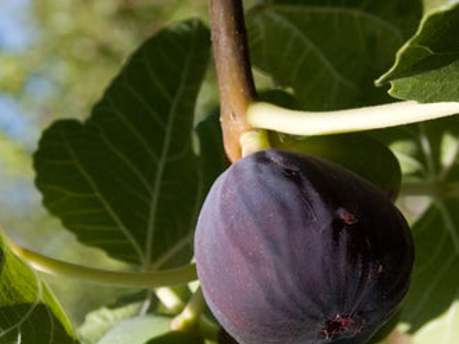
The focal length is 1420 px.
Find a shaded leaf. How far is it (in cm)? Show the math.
Position in the image: (132, 155)
Edge pixels: (105, 249), (177, 24)
Size in pixels = sqrt((177 - 105)^2 + (249 - 24)^2) = 236 px
Actual size: about 7.0 cm
Distance = focal length * actual size / size in pixels = 1420 * 7.0 / 236 = 42.1 cm
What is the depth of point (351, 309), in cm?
31.1
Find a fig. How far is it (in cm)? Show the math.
Position in the image: (301, 255)
Edge pixels: (209, 197), (392, 314)
Size in pixels = sqrt((392 - 209)^2 + (314 - 197)^2) = 217 px
Actual size: about 4.7 cm
Distance = focal length * actual size / size in pixels = 1420 * 4.7 / 217 = 30.8 cm
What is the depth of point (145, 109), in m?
0.416
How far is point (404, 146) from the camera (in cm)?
42.5
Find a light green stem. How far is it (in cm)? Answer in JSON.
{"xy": [358, 116], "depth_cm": 32.1}
